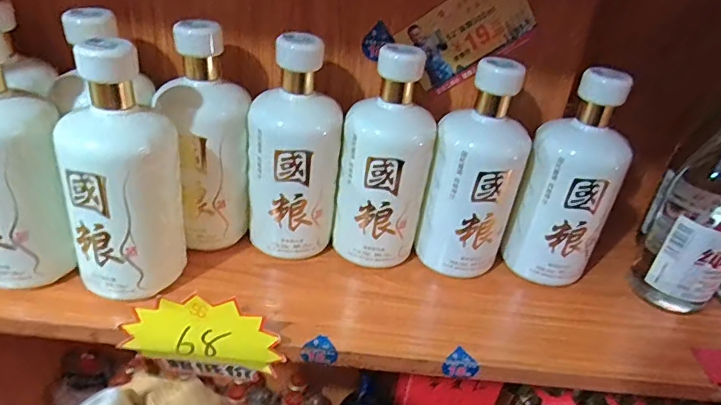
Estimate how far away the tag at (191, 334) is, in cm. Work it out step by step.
Edge pixels: (120, 325), (276, 345)
Physical size ≈ 11.8 cm
Size in the image = √((276 - 120)² + (345 - 325)²) = 157 px
Focal length ≈ 500 px
Distance from the camera = focal length · physical size / size in the image = 500 · 11.8 / 157 = 37.6 cm
